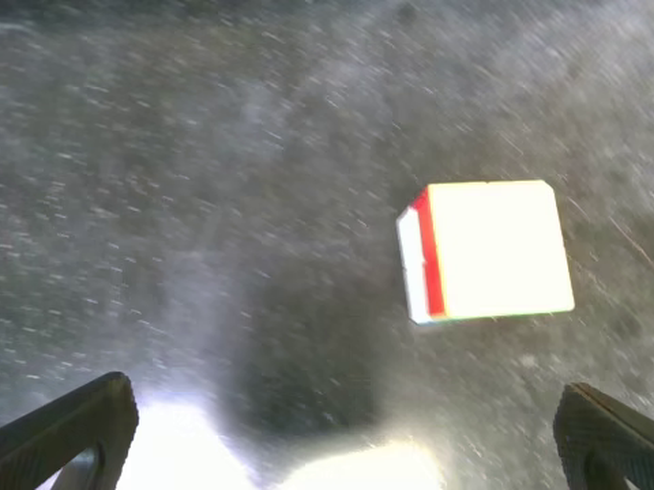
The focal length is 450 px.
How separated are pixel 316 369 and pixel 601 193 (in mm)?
177

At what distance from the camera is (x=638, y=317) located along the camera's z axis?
0.716 feet

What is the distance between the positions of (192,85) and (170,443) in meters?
0.169

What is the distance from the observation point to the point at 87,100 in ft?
0.729

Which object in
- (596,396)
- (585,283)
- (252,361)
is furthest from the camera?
(585,283)

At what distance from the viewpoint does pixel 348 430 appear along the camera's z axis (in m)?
0.196

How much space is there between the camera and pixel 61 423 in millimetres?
75

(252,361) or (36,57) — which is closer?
(252,361)

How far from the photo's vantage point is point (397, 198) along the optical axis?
0.732ft

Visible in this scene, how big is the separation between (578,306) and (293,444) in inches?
6.02

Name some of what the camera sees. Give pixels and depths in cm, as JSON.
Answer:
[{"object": "black mat", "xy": [185, 162], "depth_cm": 21.9}, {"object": "colour cube", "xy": [491, 252], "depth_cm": 16.7}]

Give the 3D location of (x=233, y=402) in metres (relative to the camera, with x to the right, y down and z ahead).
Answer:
(-0.040, 0.068, 0.195)

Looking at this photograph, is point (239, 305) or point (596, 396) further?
point (239, 305)

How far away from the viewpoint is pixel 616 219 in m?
0.230

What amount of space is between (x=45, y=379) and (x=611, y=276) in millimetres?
269

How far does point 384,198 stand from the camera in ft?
0.730

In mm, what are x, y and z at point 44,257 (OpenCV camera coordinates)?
(-126, 6, 203)

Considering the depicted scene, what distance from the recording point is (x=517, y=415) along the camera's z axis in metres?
0.203
